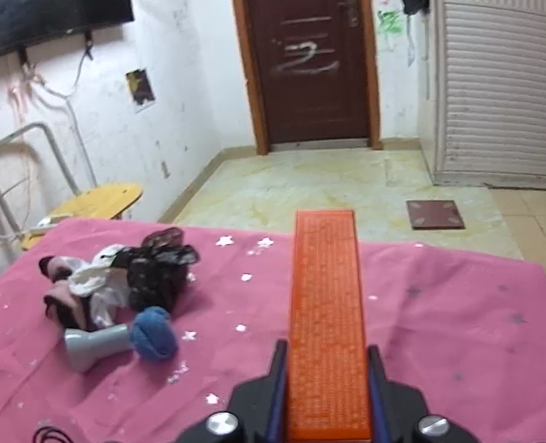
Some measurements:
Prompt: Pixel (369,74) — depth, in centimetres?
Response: 225.8 centimetres

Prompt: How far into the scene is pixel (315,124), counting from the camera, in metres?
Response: 2.595 metres

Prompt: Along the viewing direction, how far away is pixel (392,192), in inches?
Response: 76.2 inches

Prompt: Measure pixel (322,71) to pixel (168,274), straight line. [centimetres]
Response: 240.3 centimetres

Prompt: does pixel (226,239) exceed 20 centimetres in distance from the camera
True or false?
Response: true

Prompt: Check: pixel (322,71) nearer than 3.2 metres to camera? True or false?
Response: true

